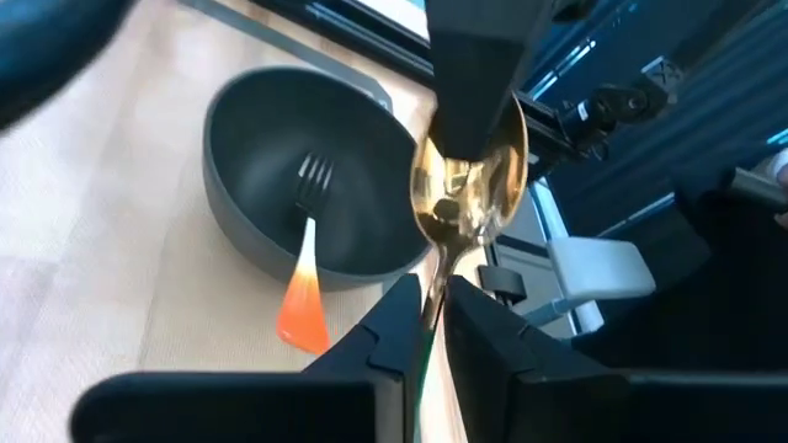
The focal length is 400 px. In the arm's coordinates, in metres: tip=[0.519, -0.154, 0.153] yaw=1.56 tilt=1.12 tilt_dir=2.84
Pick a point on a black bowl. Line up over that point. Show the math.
Black bowl: at (286, 112)
Going straight down, the gripper lands at: (433, 294)
Offset right in the image ~ -0.043 m
Offset up in the image ~ 0.180 m
Image right, in the arm's axes = (cos(yaw), sin(yaw)) = (cos(1.56), sin(1.56)) = (0.011, 1.000)
Image up, in the arm's axes = (-sin(yaw), cos(yaw)) = (-1.000, 0.011)
Move = offset right * image right + offset up * image up = -0.043 * (0.011, 1.000) + 0.180 * (-1.000, 0.011) = (-0.180, -0.041) m
Goal = tip + move = (0.519, -0.154) + (-0.180, -0.041) = (0.339, -0.195) m
Distance to move = sqrt((-0.180)**2 + (-0.041)**2) = 0.185 m
Lined up before the move (within 0.02 m)? 0.185 >= 0.02, so no
